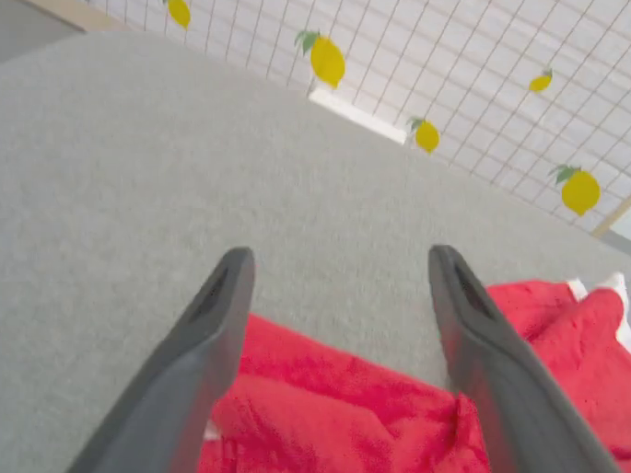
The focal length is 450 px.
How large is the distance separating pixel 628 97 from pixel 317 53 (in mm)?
581

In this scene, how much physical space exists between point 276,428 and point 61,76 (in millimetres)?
316

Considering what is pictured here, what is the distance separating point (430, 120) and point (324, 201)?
661 mm

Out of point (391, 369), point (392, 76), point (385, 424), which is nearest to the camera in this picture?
point (385, 424)

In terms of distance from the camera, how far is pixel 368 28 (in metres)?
0.838

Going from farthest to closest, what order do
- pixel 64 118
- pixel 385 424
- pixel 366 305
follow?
pixel 64 118 → pixel 366 305 → pixel 385 424

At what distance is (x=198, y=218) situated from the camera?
0.905 feet

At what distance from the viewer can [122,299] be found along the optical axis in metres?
0.225

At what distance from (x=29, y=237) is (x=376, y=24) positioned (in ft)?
2.506

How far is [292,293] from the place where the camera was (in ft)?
0.847

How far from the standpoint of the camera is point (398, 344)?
0.257 m

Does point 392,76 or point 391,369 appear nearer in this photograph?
point 391,369

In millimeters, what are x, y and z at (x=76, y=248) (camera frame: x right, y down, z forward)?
(-126, 6, 237)

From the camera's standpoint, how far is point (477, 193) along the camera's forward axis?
42.3 centimetres

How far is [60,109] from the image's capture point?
31.4 centimetres

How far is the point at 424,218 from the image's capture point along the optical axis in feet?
1.151

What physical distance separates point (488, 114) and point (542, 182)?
189mm

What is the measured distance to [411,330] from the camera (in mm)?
266

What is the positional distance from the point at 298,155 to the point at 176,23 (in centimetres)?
76.3

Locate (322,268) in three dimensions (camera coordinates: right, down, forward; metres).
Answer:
(0.005, 0.019, 0.278)

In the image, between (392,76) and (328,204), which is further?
(392,76)

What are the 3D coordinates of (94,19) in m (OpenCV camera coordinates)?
(-0.500, -0.492, 1.001)

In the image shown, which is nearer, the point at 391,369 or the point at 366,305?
the point at 391,369
